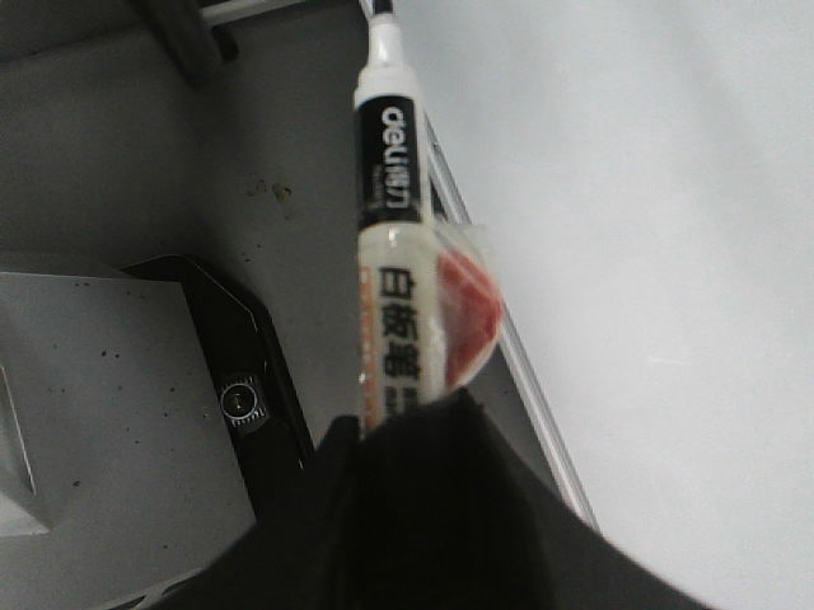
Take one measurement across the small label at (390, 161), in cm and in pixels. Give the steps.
Physical span ≈ 1.1 cm
Edges: (360, 163), (417, 160)
Apparent span = √((417 − 360)² + (163 − 160)²) = 57 px
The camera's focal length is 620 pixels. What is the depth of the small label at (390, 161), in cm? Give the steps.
Distance = focal length × physical span / apparent span = 620 × 1.1 / 57 = 12.0 cm
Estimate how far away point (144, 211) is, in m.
0.956
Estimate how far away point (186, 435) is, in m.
0.696
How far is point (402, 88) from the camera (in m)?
0.126
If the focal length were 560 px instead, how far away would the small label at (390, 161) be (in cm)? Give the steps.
Distance = focal length × physical span / apparent span = 560 × 1.1 / 57 = 10.8 cm
